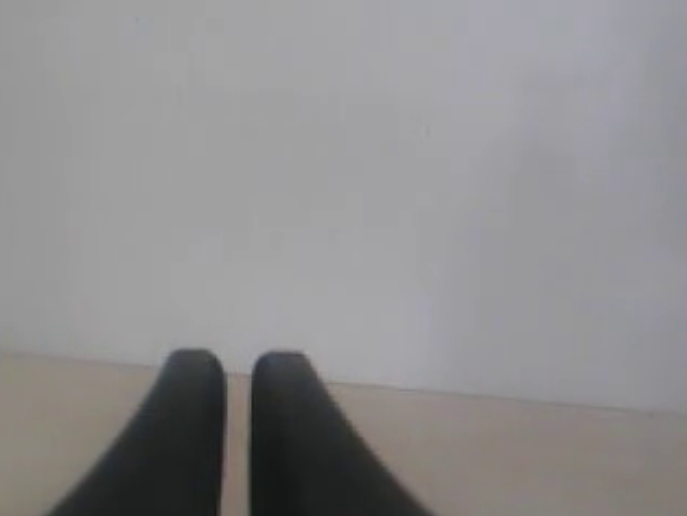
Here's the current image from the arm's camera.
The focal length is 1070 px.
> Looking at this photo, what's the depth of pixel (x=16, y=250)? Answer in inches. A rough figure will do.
29in.
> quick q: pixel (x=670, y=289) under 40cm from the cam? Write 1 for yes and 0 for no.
0
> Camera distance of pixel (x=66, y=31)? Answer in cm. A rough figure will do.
68cm.
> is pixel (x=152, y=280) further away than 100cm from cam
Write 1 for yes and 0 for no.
0
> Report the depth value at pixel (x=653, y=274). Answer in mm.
718mm.
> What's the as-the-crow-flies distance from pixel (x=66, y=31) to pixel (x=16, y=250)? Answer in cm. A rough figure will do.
16cm.
